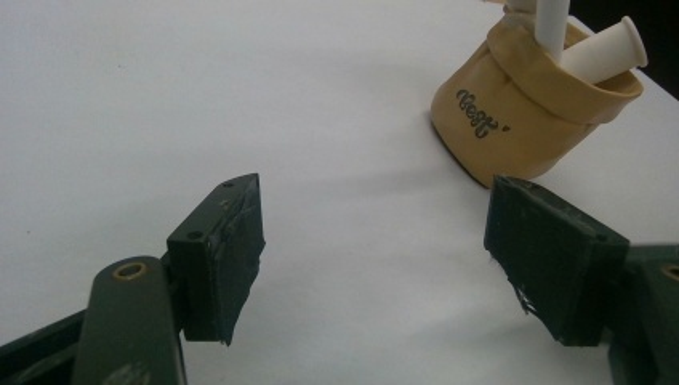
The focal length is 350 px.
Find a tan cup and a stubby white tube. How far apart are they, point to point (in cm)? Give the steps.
Tan cup: pixel (514, 109), depth ≈ 17.6 cm
Stubby white tube: pixel (609, 52), depth ≈ 17.1 cm
Offset across the image ≈ 5.3 cm
Depth offset = 17.6 - 17.1 = 0.5 cm
Distance = √(offset across the image² + depth offset²) = √(5.3² + 0.5²) = 5.3 cm
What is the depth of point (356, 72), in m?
0.245
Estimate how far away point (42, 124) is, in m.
0.145
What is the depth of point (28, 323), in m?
0.104
